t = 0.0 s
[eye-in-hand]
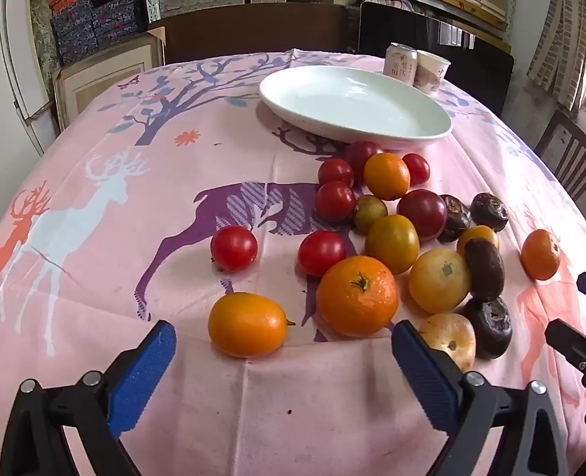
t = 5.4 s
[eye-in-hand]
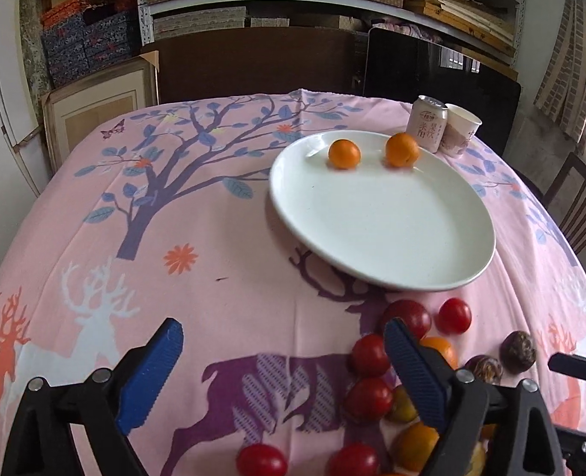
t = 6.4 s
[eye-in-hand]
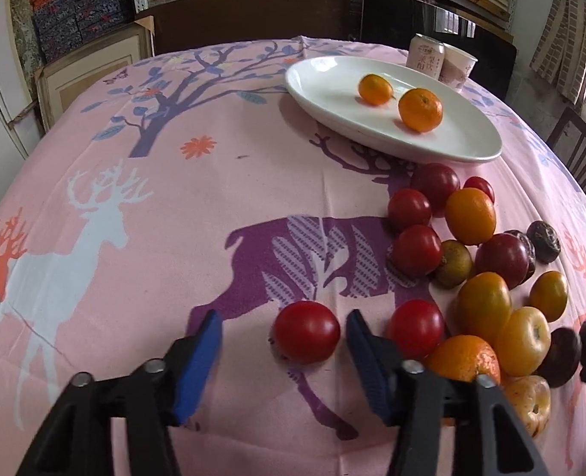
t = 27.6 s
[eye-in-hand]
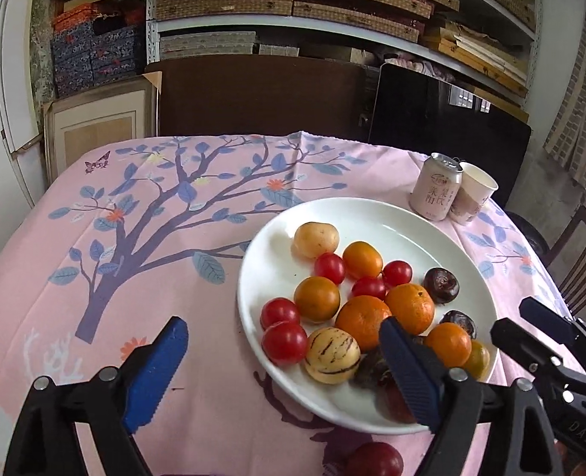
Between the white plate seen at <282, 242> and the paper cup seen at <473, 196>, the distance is 29.7 centimetres.
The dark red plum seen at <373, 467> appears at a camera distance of 10.7 centimetres.
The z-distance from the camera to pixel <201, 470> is 11.7 centimetres.
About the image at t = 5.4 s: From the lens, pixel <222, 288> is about 20.6 centimetres away.
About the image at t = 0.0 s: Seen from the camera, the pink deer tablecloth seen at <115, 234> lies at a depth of 18.3 centimetres.
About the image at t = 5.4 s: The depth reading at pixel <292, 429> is 13.9 centimetres.
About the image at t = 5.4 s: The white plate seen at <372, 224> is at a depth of 26.2 centimetres.
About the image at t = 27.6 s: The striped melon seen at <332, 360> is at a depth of 15.3 centimetres.
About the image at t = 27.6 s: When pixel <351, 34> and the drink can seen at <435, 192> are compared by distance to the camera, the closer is the drink can seen at <435, 192>.
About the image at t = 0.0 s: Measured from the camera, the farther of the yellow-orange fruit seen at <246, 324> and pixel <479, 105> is pixel <479, 105>.
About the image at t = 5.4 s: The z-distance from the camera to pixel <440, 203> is 29.6 centimetres.
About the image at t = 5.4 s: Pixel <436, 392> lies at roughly 6.3 centimetres from the camera.
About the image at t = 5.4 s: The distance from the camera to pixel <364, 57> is 91.2 centimetres.
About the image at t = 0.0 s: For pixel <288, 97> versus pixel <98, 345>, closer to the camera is pixel <98, 345>.
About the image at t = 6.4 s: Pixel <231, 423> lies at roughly 9.7 centimetres from the camera.
